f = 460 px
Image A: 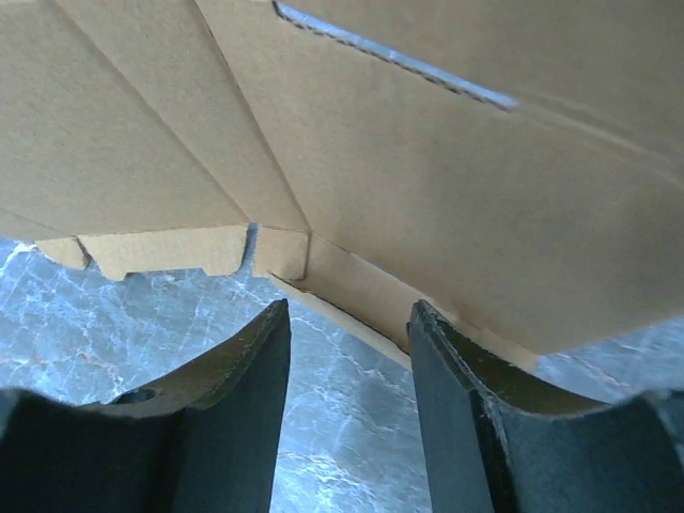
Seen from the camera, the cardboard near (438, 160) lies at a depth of 9.1 centimetres.
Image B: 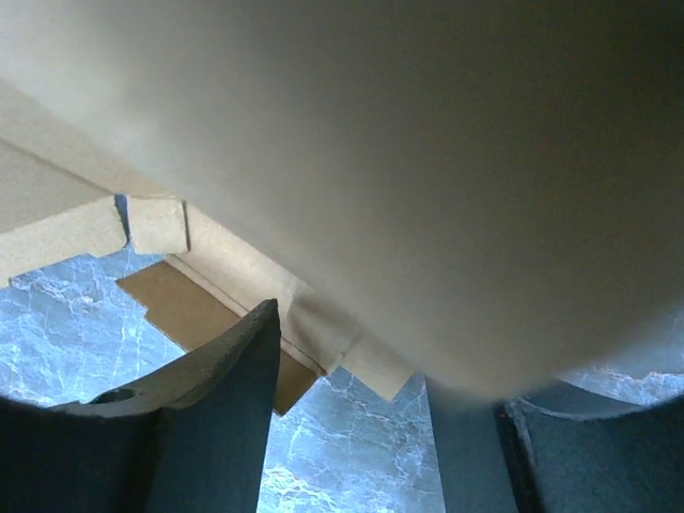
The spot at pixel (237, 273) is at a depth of 17.1 centimetres.
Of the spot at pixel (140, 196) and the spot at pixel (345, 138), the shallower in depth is the spot at pixel (345, 138).
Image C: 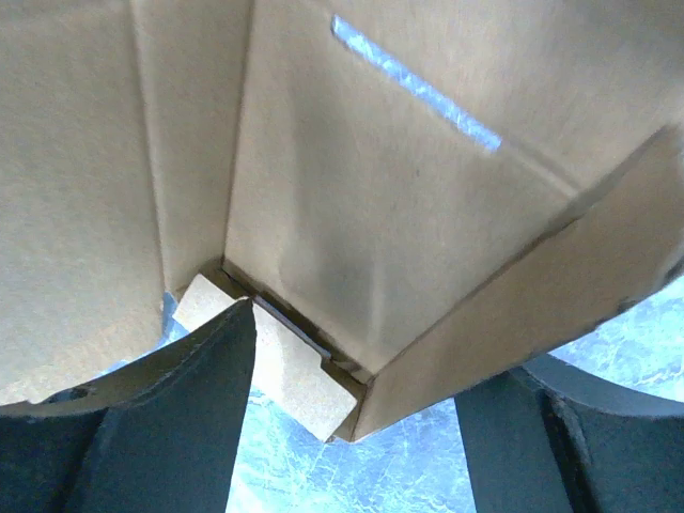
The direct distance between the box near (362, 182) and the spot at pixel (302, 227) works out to 3.1 centimetres.
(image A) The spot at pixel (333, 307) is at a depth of 19.1 centimetres.
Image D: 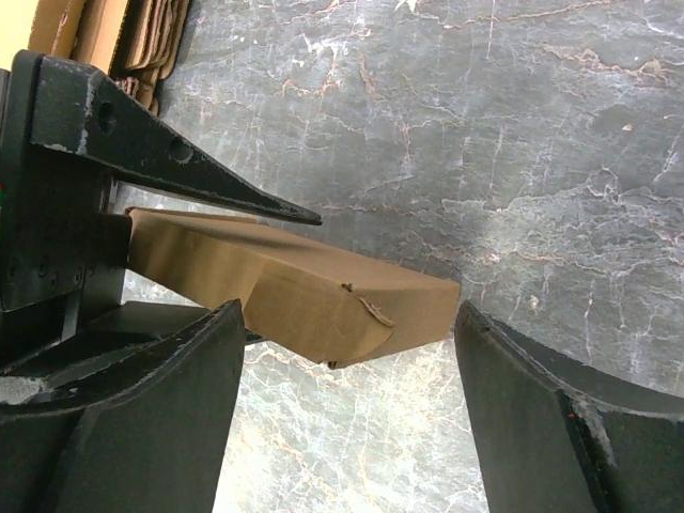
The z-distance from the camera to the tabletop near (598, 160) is 17.4 centimetres.
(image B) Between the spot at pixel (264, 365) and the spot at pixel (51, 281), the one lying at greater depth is the spot at pixel (51, 281).
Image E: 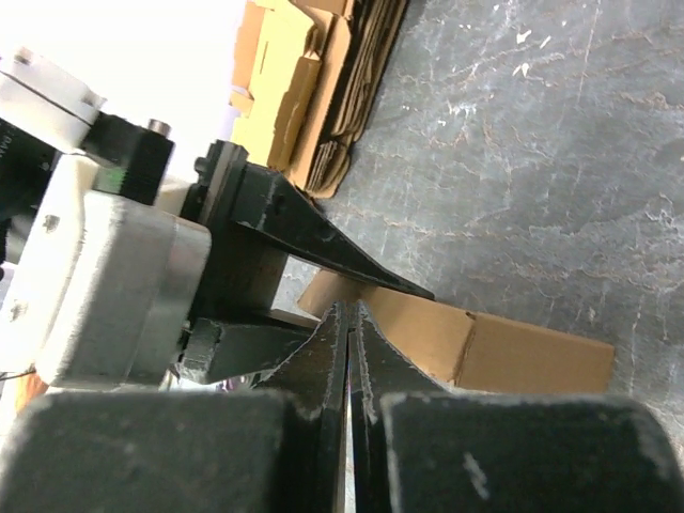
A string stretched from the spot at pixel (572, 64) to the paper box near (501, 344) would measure 17.5 centimetres.
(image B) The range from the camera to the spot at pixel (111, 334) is 18.7 centimetres.
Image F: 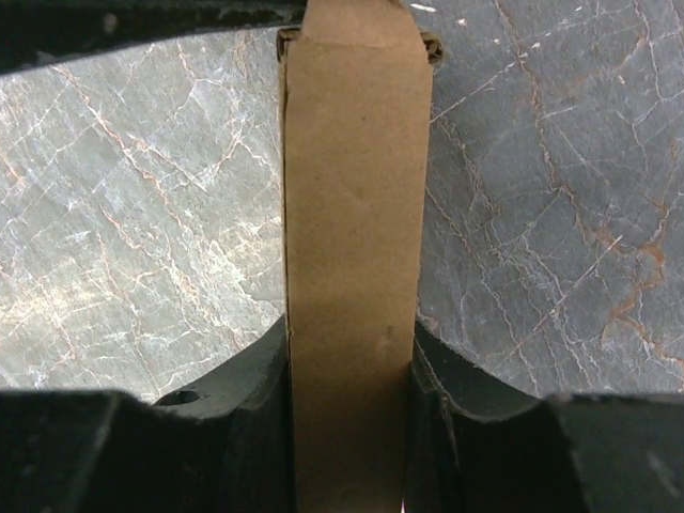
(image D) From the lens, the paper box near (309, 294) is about 14.1 centimetres away.
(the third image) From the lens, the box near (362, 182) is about 11.6 centimetres away.
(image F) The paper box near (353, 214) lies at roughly 8.0 centimetres from the camera.
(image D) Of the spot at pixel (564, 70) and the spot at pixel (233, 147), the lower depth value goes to the spot at pixel (564, 70).
